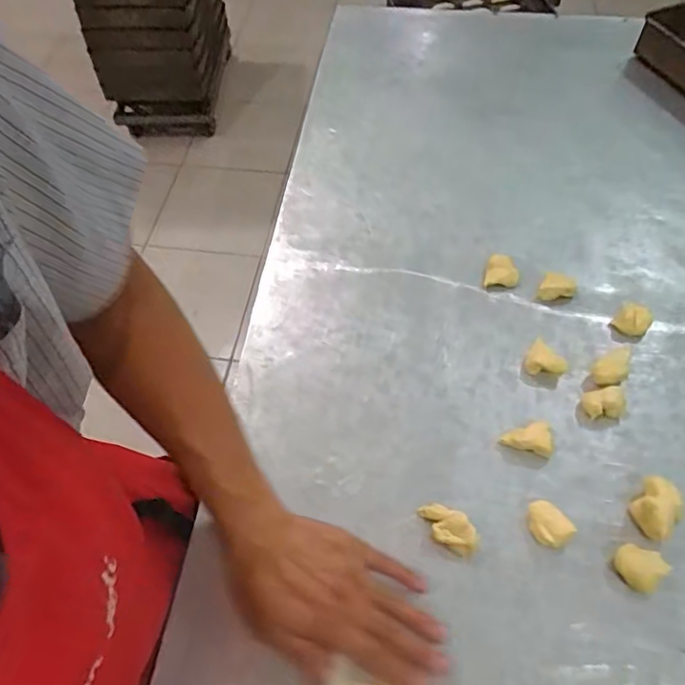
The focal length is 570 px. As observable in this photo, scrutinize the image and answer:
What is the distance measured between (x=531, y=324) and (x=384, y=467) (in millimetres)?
244

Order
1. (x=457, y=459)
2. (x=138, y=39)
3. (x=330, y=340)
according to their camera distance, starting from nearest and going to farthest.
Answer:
1. (x=457, y=459)
2. (x=330, y=340)
3. (x=138, y=39)

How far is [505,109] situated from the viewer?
2.779ft

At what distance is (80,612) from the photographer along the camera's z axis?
0.273m

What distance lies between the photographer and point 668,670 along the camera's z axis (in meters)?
0.470

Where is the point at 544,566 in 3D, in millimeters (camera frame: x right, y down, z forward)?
(184, 204, 516)

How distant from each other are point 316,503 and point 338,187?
43.3 centimetres

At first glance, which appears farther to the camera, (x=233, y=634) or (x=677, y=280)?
(x=677, y=280)

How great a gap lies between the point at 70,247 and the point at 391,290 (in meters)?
0.415

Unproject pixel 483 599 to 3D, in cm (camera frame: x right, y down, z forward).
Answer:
(12.5, 22.7, 50.2)

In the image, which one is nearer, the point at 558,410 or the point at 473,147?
the point at 558,410

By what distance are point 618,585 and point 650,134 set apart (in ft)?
2.082

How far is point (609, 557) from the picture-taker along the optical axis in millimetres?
518

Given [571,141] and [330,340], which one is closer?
[330,340]

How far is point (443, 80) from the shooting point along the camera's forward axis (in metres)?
0.873

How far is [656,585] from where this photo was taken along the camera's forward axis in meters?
0.498

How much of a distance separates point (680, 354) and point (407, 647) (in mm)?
432

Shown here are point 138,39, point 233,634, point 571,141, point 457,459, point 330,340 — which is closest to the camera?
point 233,634

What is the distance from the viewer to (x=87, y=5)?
5.688 feet

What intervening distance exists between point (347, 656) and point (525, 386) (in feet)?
1.060

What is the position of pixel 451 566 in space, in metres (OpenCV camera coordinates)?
(0.098, 0.203, 0.516)

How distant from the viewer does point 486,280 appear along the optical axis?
683mm

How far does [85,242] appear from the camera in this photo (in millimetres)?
347
